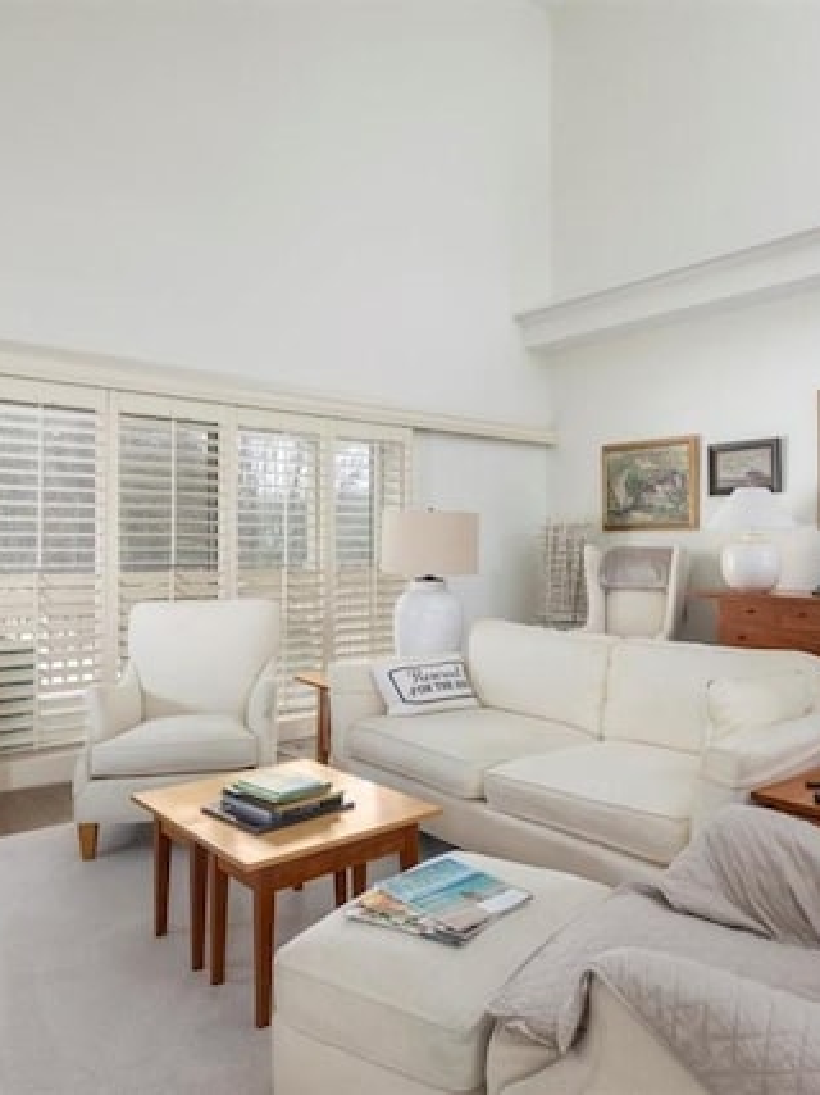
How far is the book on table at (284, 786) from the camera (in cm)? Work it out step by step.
Edge pixels: (223, 789), (333, 789)
Physical size ≈ 32.5 cm
Apparent size = 333 − 223 = 110 px
Focal length ≈ 790 px
Distance = focal length × physical size ÷ apparent size = 790 × 32.5 ÷ 110 = 233.4 cm
